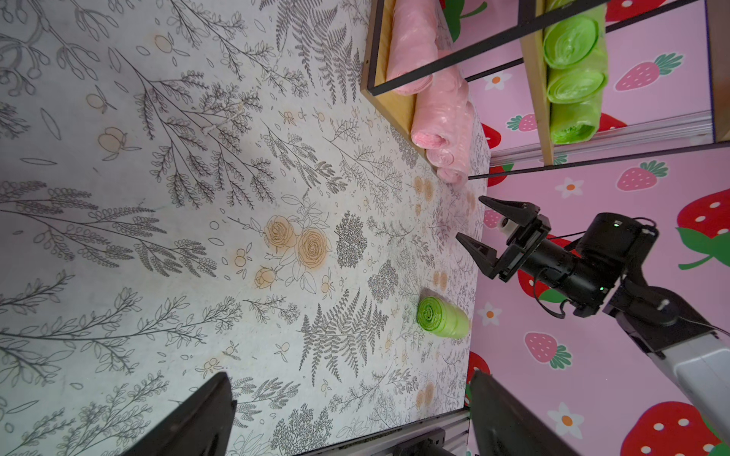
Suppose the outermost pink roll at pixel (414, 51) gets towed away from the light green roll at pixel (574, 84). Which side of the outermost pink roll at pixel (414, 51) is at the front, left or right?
Left
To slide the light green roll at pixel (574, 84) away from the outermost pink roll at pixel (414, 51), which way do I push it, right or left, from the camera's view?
Right
